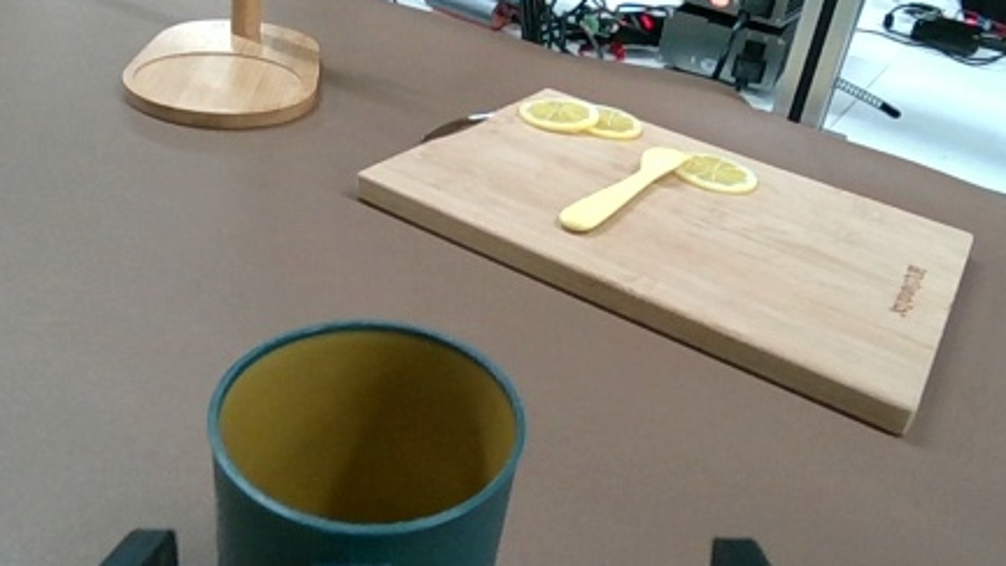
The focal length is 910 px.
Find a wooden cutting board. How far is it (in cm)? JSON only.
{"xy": [813, 287], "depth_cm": 50.0}
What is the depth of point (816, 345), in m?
0.446
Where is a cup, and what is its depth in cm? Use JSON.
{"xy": [369, 439], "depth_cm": 28.8}
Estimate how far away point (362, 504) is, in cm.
30.1
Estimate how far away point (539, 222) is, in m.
0.521
